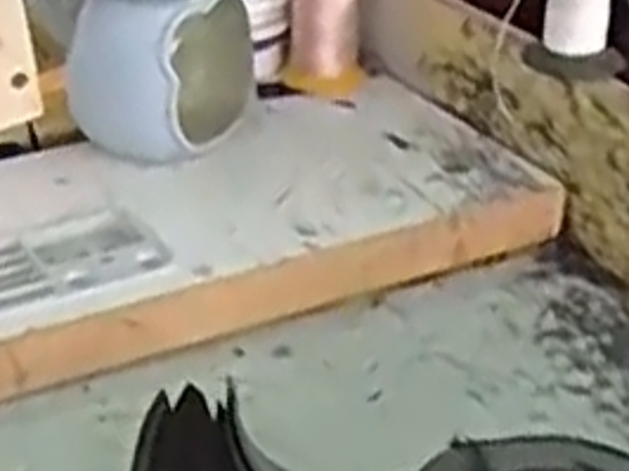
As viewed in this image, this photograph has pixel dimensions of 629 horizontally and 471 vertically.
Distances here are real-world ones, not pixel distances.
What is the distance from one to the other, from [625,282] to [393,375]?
0.603ft

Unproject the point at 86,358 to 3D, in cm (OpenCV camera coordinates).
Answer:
(-12.3, 6.7, 75.5)

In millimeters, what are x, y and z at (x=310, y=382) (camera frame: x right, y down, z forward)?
(-2, 80, 772)

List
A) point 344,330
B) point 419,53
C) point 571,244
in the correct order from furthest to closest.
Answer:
point 419,53 → point 571,244 → point 344,330

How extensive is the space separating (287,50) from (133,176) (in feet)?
0.699

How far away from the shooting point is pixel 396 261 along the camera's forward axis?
0.844 meters

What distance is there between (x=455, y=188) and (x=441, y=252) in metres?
0.049

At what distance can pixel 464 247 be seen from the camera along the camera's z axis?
0.872m

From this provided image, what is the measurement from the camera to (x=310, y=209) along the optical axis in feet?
2.836

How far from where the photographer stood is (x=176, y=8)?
86.5 centimetres

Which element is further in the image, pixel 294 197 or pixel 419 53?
pixel 419 53

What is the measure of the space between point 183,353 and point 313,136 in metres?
0.226

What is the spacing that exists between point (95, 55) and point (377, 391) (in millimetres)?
301

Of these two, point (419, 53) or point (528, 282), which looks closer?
point (528, 282)

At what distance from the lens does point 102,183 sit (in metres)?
0.884

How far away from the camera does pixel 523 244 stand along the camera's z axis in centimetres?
89.5

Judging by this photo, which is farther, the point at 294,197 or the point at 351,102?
the point at 351,102

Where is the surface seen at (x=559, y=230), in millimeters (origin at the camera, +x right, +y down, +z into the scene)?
(155, -3, 907)

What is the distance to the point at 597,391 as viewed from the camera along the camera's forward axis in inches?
30.50

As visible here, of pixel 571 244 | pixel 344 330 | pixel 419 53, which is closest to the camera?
pixel 344 330

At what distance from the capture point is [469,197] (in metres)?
0.878

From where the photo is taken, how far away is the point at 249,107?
0.988 metres

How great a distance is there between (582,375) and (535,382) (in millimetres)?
28
